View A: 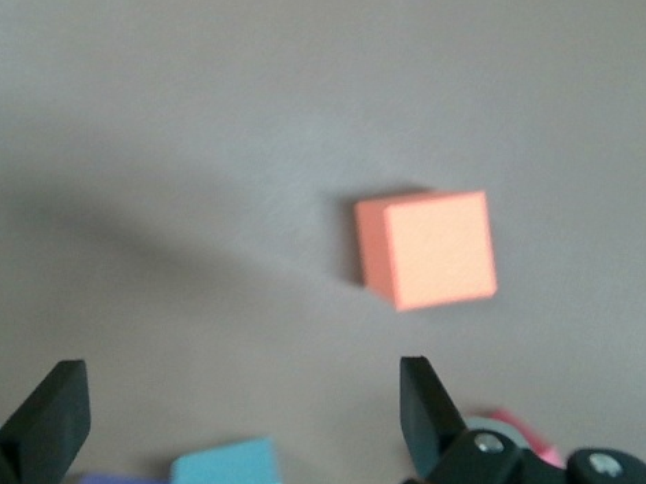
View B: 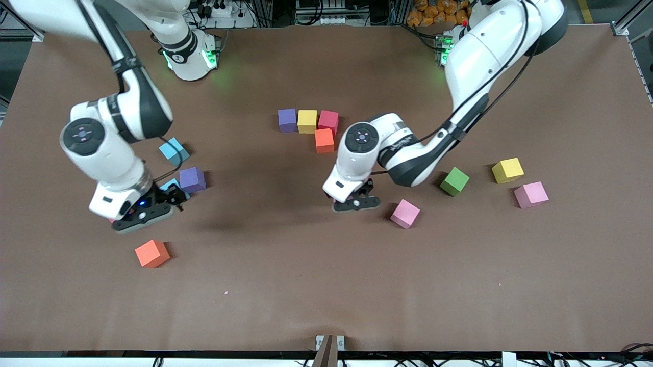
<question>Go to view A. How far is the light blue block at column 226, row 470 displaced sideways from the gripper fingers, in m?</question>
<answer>Left 0.020 m.</answer>
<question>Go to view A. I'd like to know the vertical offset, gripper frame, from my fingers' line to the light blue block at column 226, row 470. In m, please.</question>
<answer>Down 0.137 m.</answer>
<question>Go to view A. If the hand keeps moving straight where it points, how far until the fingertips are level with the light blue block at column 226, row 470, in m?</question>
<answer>0.139 m.</answer>
